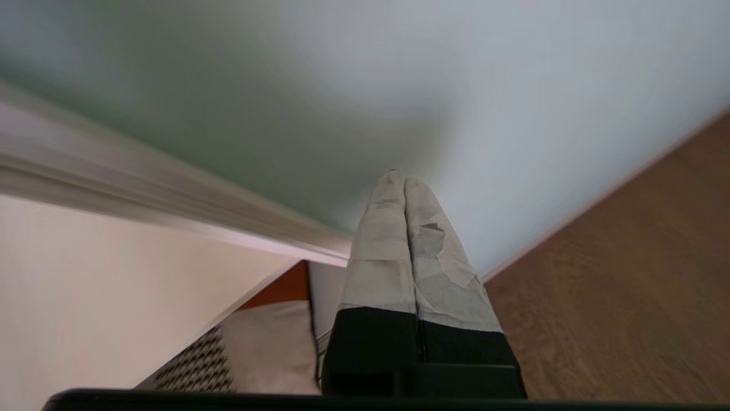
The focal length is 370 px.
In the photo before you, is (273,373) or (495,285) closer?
(273,373)

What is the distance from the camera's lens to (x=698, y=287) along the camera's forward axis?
71.2 cm

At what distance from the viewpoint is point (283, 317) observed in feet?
2.438

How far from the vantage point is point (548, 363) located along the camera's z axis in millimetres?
751

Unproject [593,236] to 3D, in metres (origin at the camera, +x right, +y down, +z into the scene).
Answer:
(0.492, 0.063, 0.788)

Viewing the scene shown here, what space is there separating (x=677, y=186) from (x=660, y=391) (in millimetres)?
412

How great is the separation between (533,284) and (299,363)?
0.521m

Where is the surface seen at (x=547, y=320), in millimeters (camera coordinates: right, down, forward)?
(384, 240, 771)

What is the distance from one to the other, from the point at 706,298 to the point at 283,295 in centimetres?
83.8

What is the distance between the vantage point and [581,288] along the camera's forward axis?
0.769 meters

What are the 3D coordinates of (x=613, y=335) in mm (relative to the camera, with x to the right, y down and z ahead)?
(498, 259, 730)

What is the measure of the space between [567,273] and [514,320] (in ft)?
0.501

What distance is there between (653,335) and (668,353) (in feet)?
0.119

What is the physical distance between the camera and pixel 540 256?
808 millimetres

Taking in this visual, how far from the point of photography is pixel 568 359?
74.2 cm

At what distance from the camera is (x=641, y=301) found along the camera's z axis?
2.401 ft

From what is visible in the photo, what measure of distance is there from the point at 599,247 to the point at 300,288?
646mm

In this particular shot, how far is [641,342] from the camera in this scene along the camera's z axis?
714mm

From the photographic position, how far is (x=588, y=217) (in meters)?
0.794
